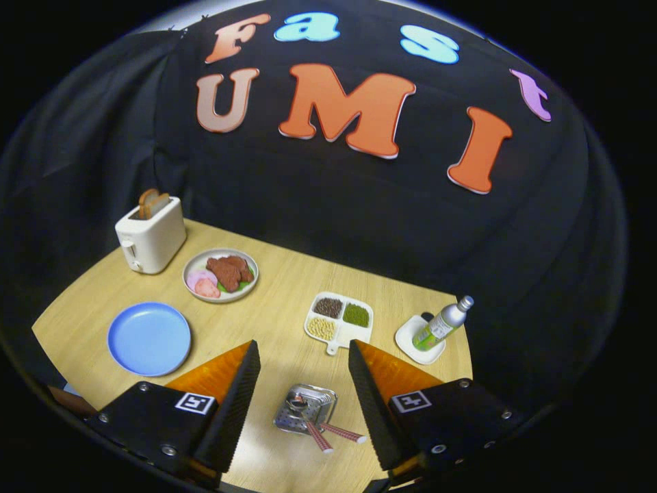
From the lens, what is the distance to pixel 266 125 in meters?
0.560

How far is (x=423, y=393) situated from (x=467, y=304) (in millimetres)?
373

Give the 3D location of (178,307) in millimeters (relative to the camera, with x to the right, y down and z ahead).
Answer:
(-345, 160, 420)

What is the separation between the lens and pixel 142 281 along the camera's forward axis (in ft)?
1.462

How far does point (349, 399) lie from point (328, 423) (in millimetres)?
68

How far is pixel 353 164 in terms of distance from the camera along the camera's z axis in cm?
57.8

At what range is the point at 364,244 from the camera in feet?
2.355

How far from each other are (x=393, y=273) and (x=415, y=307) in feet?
0.685

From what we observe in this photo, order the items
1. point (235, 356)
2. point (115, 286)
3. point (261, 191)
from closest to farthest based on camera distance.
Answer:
1. point (235, 356)
2. point (115, 286)
3. point (261, 191)

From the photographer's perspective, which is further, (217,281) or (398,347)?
(217,281)

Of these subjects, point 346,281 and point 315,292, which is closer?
point 315,292

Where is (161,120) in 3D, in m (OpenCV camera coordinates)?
(-0.680, -0.632, 0.598)

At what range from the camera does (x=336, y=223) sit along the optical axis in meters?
0.698

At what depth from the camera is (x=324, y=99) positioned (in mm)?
479

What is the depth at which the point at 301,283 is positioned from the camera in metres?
0.589

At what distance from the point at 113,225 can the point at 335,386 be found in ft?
3.719

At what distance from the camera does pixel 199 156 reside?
67.5 centimetres

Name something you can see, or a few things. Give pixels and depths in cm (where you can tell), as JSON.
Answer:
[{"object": "white toaster", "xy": [150, 235], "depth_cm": 41.7}, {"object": "wire cutlery holder", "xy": [306, 409]}, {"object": "small white dish", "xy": [408, 339], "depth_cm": 45.9}, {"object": "blue plate", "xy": [149, 338], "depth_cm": 31.2}]
